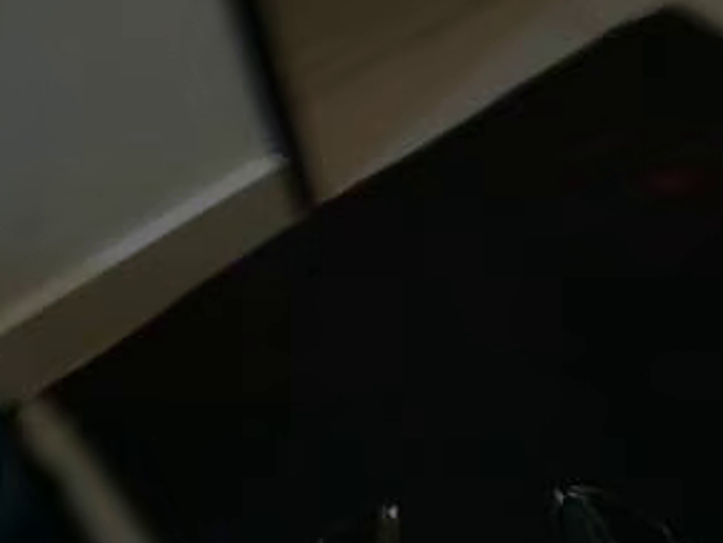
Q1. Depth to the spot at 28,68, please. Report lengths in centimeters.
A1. Estimated at 88.7 centimetres.

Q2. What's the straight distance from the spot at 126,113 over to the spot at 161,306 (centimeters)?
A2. I'd say 21.0 centimetres.

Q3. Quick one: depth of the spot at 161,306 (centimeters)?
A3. Around 107.0 centimetres.

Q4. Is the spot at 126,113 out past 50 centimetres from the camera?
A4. Yes.

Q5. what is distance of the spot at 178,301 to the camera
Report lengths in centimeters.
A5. About 107.0 centimetres from the camera.

